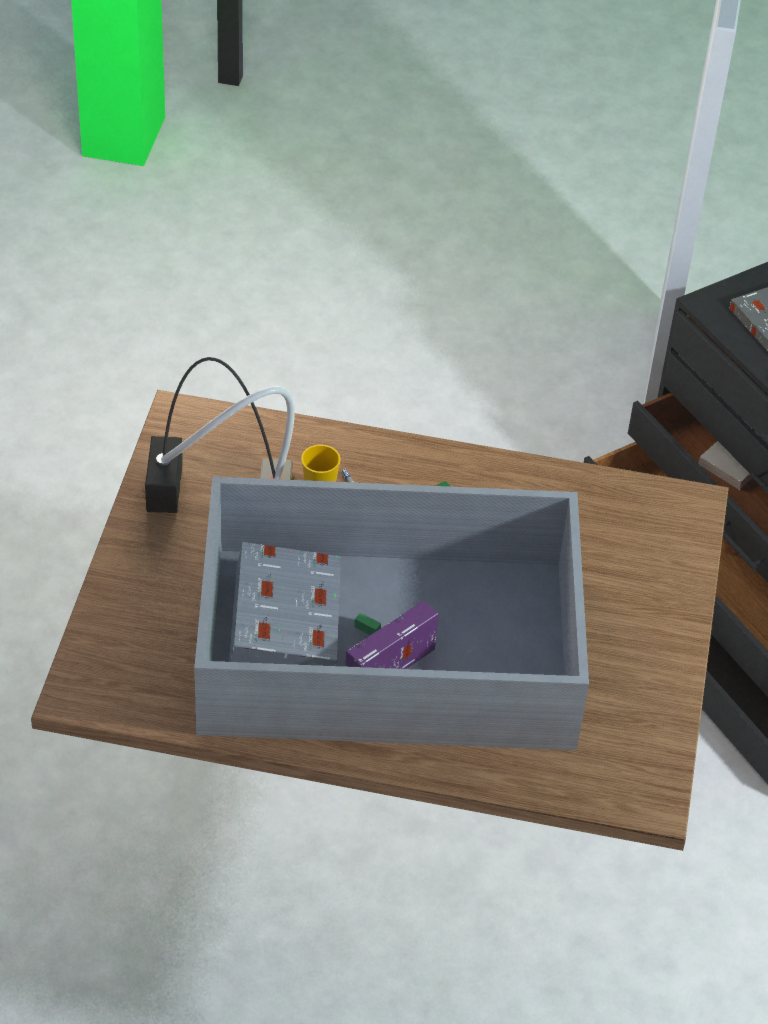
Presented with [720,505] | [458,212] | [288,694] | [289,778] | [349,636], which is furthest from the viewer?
[458,212]

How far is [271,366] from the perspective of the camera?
506.7 centimetres

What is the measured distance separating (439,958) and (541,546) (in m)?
0.852

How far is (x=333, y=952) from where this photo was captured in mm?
4024

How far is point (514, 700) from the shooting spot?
11.042 feet

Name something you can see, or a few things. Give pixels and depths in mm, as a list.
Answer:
- cup (320, 463): 3791 mm

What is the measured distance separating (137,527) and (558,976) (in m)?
1.142

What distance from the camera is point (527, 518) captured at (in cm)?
363.2

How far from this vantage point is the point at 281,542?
3.685 m

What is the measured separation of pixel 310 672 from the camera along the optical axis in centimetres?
332.3

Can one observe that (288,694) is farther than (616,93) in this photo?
No

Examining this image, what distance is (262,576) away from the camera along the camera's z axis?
356.5 centimetres

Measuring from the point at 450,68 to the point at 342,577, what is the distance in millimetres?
2572

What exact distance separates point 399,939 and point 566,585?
2.827 feet

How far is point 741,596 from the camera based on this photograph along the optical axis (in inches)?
176.67

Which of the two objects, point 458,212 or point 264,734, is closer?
point 264,734

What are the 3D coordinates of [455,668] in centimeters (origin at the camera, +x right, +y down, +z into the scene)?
(11.6, 25.4, 355.4)

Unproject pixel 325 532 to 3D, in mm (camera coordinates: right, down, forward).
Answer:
(-98, 34, 3665)
